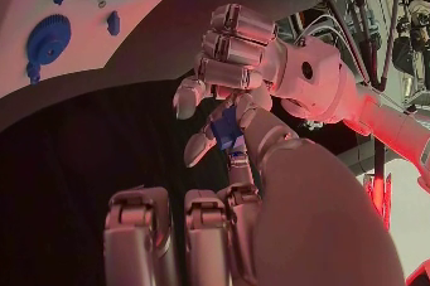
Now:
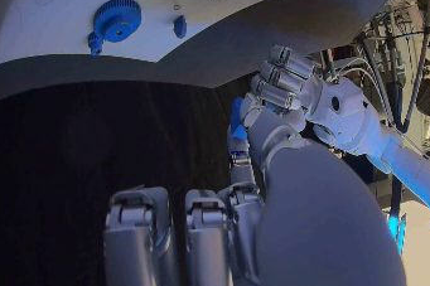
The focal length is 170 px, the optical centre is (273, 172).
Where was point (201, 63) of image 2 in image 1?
[153, 56]
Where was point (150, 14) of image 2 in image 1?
[78, 21]
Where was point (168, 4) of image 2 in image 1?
[92, 4]
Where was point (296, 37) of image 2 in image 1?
[253, 5]
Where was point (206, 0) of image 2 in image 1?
out of view
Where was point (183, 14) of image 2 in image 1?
[114, 9]
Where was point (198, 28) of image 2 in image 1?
[136, 19]
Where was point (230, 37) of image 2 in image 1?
[176, 20]
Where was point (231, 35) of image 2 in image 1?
[176, 18]
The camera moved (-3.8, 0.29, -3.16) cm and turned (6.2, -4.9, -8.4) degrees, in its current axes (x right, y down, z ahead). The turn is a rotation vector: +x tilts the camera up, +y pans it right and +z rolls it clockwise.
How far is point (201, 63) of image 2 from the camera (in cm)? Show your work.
Match in image 1: (153, 56)
Lens distortion: too large to triangulate
Estimated depth ≈ 40.2 cm
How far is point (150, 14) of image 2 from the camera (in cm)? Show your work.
Match in image 1: (78, 21)
Lens distortion: too large to triangulate
Estimated depth ≈ 15.2 cm
